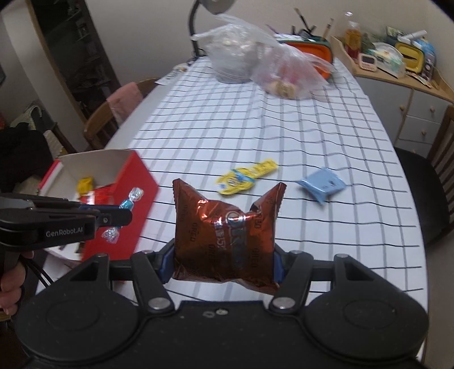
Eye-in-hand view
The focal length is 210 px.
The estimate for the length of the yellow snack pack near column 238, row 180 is 11.7 cm.
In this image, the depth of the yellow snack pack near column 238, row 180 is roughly 38.3 cm.
